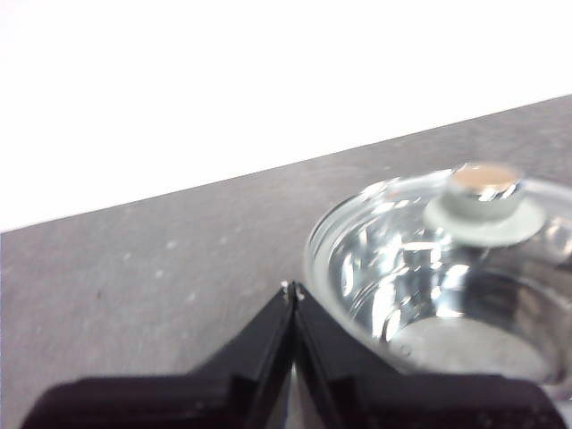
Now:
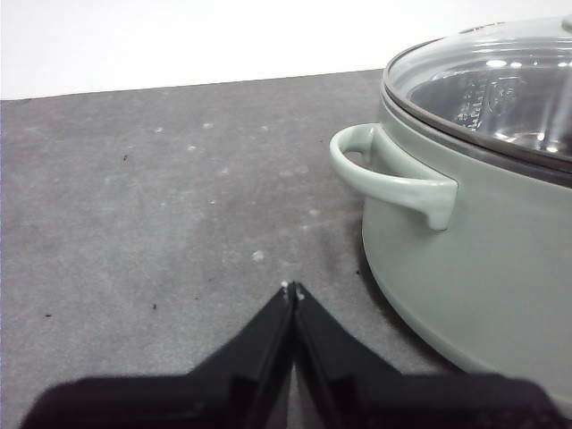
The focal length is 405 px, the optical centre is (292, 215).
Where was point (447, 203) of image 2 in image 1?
hidden
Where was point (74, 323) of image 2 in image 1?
out of view
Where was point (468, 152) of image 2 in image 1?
hidden
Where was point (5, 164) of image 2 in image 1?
out of view
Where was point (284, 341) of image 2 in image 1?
on the gripper
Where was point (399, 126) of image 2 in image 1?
hidden
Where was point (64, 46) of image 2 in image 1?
[26, 181]
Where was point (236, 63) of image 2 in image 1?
[190, 170]
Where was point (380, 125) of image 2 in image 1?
hidden
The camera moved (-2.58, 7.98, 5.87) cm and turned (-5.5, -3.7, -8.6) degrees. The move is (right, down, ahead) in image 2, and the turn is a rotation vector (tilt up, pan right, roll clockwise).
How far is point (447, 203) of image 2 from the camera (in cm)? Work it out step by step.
Same point in image 1: hidden, so can't triangulate
Depth ≈ 16.7 cm
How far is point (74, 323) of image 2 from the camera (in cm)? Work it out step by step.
Same point in image 1: out of view, so can't triangulate
Depth ≈ 27.0 cm
